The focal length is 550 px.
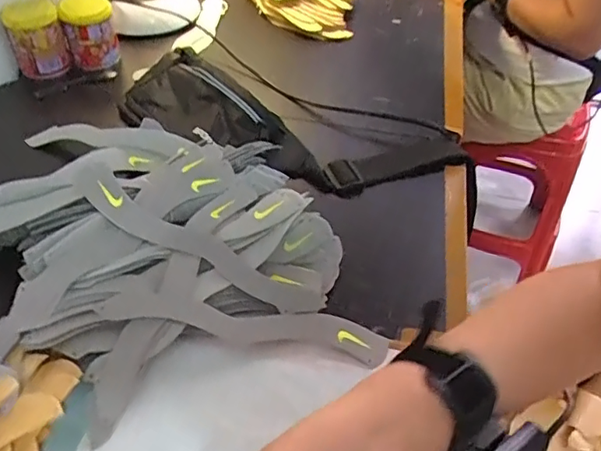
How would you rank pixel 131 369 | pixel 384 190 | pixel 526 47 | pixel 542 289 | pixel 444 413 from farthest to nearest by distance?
pixel 526 47, pixel 384 190, pixel 131 369, pixel 542 289, pixel 444 413

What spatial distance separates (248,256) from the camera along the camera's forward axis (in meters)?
0.47

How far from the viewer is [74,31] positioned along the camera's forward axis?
0.76m

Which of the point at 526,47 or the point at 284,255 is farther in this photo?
the point at 526,47

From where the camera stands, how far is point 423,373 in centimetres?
31.3

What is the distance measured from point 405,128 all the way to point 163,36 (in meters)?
0.46

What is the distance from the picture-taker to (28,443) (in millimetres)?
348

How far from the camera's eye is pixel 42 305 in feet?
1.40

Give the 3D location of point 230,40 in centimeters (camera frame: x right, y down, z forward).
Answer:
(-13.4, -35.2, 104.7)

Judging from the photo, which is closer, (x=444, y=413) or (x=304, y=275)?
(x=444, y=413)

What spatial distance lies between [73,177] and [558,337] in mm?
406

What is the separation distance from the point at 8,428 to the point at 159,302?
0.14 metres

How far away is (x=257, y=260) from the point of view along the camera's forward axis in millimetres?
476

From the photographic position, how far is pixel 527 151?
128.8 centimetres

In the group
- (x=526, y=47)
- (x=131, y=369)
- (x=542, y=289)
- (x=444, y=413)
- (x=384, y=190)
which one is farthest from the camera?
(x=526, y=47)

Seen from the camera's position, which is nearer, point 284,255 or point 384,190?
point 284,255

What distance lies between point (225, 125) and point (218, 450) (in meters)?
0.39

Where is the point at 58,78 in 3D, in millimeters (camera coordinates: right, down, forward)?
(-339, -206, 774)

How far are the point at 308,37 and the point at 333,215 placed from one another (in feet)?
1.36

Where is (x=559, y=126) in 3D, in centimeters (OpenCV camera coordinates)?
(56.5, -21.6, 120.4)

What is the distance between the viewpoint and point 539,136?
1.23 metres

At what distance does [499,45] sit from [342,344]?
3.215 ft

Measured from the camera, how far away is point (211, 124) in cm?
66.9
